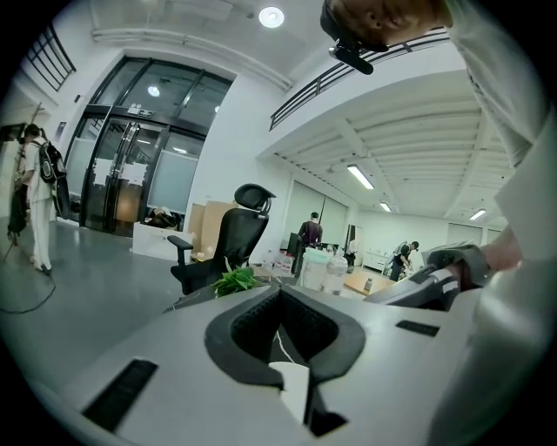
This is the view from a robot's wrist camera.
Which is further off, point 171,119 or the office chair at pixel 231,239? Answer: point 171,119
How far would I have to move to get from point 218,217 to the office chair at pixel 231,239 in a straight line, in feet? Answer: roughly 7.0 feet
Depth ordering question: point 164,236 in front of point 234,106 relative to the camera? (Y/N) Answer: Y
